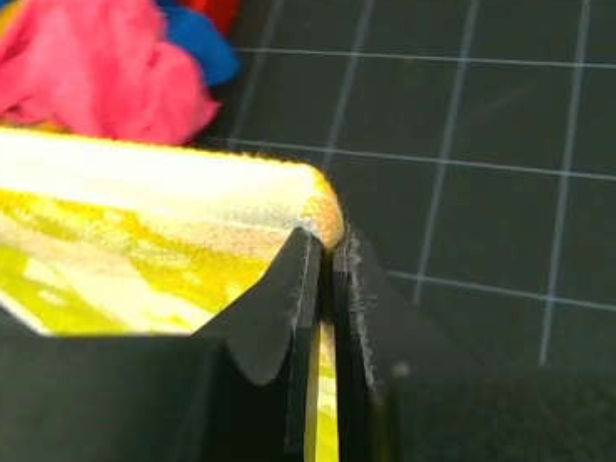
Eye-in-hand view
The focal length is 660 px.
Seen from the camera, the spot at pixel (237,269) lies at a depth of 16 cm.
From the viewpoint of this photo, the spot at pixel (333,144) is 62 cm away.
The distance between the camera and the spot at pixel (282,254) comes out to 12 cm.
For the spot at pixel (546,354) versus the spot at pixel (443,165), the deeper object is the spot at pixel (443,165).
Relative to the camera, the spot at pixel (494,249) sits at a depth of 54 cm.
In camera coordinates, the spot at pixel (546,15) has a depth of 59 cm.
